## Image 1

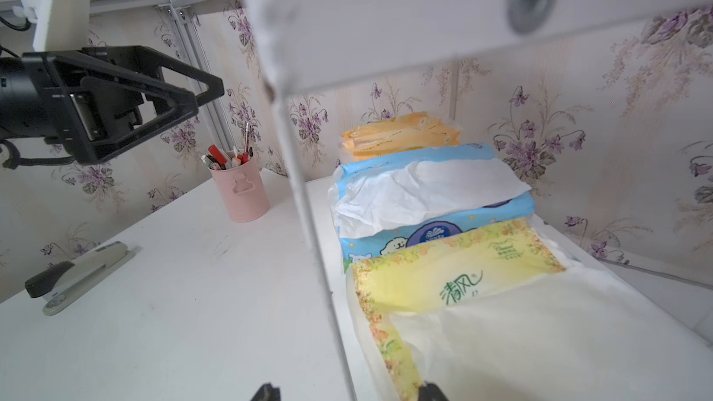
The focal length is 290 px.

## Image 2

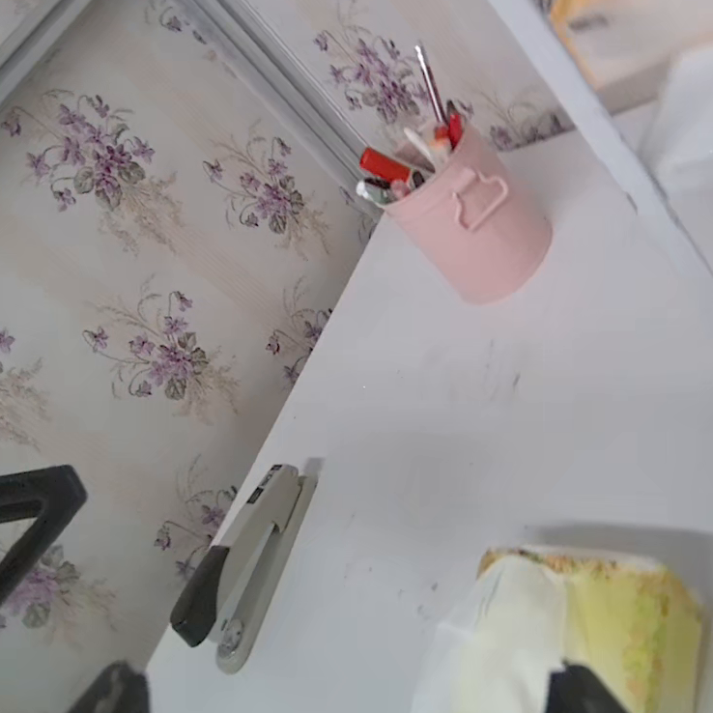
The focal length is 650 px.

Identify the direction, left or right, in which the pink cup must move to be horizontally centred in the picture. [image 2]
left
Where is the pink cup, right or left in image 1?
left
